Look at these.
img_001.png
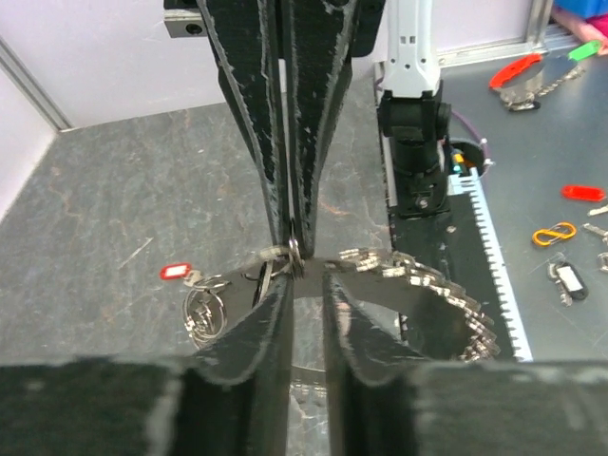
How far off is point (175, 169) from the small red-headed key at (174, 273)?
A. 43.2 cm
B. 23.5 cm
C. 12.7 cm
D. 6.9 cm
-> B
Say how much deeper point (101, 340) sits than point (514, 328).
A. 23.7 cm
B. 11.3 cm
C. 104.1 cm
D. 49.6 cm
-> B
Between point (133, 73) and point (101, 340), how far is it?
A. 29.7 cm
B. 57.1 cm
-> B
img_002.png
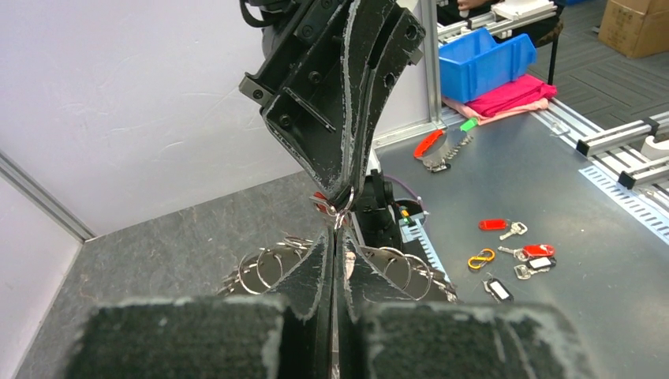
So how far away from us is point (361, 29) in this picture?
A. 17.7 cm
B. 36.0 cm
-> A
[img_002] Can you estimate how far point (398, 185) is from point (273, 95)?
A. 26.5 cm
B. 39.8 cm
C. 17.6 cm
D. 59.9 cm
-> D
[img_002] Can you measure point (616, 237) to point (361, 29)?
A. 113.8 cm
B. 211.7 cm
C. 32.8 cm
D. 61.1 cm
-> D
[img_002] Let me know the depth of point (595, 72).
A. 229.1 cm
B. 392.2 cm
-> A
